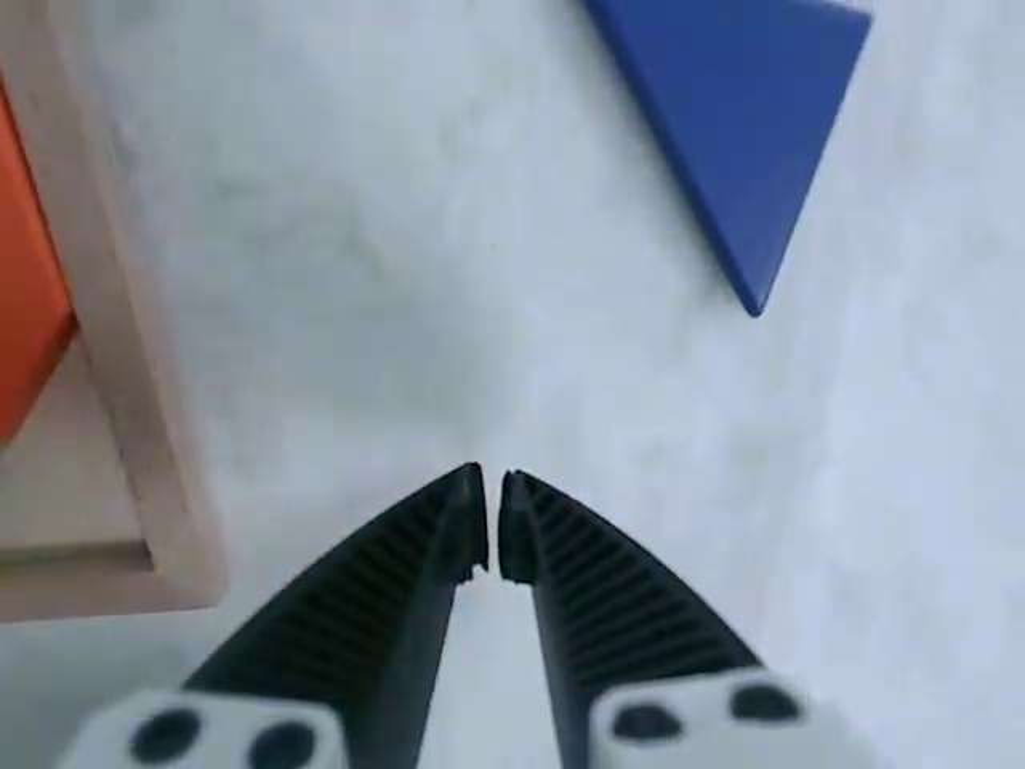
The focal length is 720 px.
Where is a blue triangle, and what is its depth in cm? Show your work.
Location: (739, 80)
Edges: (668, 159), (855, 64)
Apparent size = √((855 − 668)² + (159 − 64)²) = 210 px
Physical size ≈ 3.1 cm
Distance = focal length × physical size ÷ apparent size = 720 × 3.1 ÷ 210 = 10.6 cm
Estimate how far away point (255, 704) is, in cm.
7.6
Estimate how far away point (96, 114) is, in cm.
11.4
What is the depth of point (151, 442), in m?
0.129
